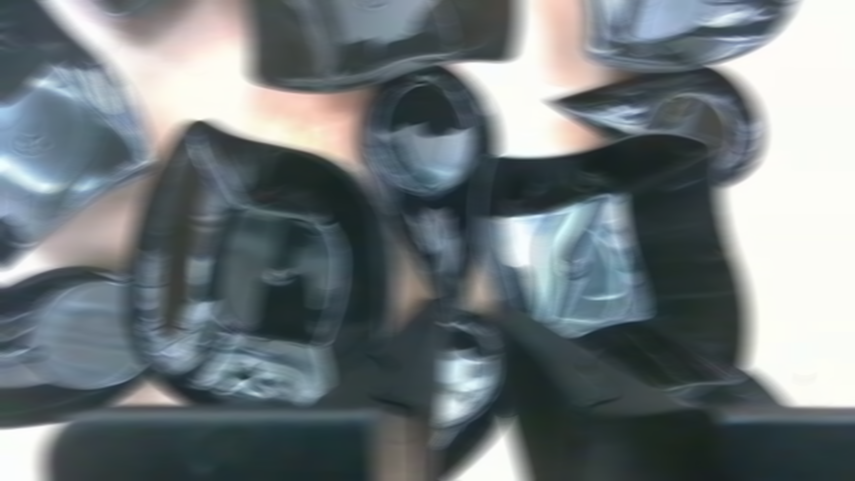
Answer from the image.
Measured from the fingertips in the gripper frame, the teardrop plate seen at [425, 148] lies 0.012 meters left, 0.031 meters up and 0.070 meters forward.
